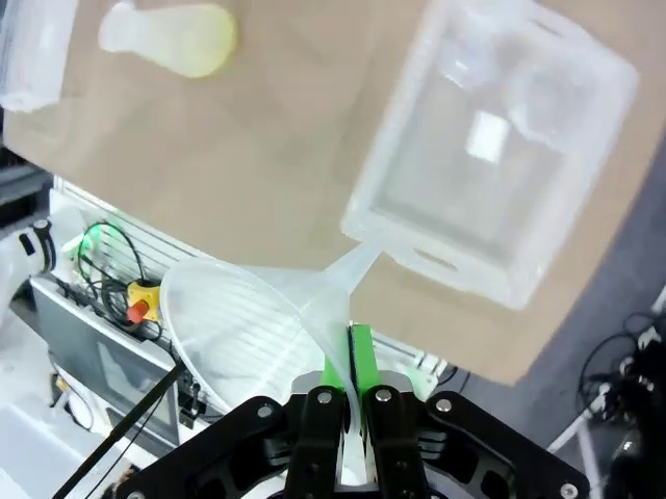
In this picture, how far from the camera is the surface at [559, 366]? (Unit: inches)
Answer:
54.1 inches
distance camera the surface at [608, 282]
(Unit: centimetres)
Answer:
119.9 centimetres
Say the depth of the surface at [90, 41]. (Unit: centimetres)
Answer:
47.3 centimetres
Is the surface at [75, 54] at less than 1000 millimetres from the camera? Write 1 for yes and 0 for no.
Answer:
1
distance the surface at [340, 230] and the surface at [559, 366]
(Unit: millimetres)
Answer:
1411 millimetres
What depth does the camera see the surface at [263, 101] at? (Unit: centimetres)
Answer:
44.2 centimetres
